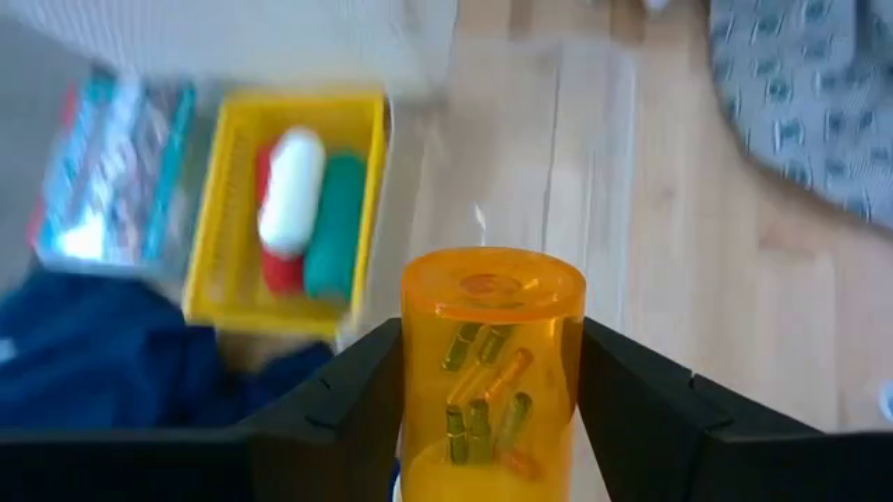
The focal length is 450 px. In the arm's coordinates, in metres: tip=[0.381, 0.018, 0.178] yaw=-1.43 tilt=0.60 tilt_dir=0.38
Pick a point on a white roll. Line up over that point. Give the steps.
White roll: pixel (286, 216)
Where the gripper would land: (492, 333)
Error right in the image: about -0.130 m
Error up in the image: about 0.077 m
Image right, in the arm's axes = (cos(yaw), sin(yaw)) = (cos(-1.43), sin(-1.43)) = (0.140, -0.990)
Image up, in the arm's axes = (-sin(yaw), cos(yaw)) = (0.990, 0.140)
Move = error right * image right + error up * image up = -0.130 * (0.140, -0.990) + 0.077 * (0.990, 0.140) = (0.058, 0.139) m
New position = tip + move = (0.381, 0.018) + (0.058, 0.139) = (0.439, 0.157) m
Length of the move = sqrt(0.058^2 + 0.139^2) = 0.151 m
Lined up before the move (within 0.02 m)? 0.151 >= 0.02, so no
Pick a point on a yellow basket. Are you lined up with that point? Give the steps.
Yellow basket: pixel (230, 301)
Where the gripper would land: (492, 333)
Error right in the image: about -0.188 m
Error up in the image: about 0.033 m
Image right, in the arm's axes = (cos(yaw), sin(yaw)) = (cos(-1.43), sin(-1.43)) = (0.140, -0.990)
Image up, in the arm's axes = (-sin(yaw), cos(yaw)) = (0.990, 0.140)
Move = error right * image right + error up * image up = -0.188 * (0.140, -0.990) + 0.033 * (0.990, 0.140) = (0.006, 0.191) m
New position = tip + move = (0.381, 0.018) + (0.006, 0.191) = (0.387, 0.209) m
Length of the move = sqrt(0.006^2 + 0.191^2) = 0.191 m
Lined up (within 0.02 m)? 0.191 >= 0.02, so no
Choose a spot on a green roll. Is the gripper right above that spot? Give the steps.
Green roll: pixel (329, 257)
Where the gripper would land: (492, 333)
Error right in the image: about -0.107 m
Error up in the image: about 0.055 m
Image right, in the arm's axes = (cos(yaw), sin(yaw)) = (cos(-1.43), sin(-1.43)) = (0.140, -0.990)
Image up, in the arm's axes = (-sin(yaw), cos(yaw)) = (0.990, 0.140)
Move = error right * image right + error up * image up = -0.107 * (0.140, -0.990) + 0.055 * (0.990, 0.140) = (0.039, 0.114) m
New position = tip + move = (0.381, 0.018) + (0.039, 0.114) = (0.420, 0.132) m
Length of the move = sqrt(0.039^2 + 0.114^2) = 0.120 m
Lined up (within 0.02 m)? 0.120 >= 0.02, so no
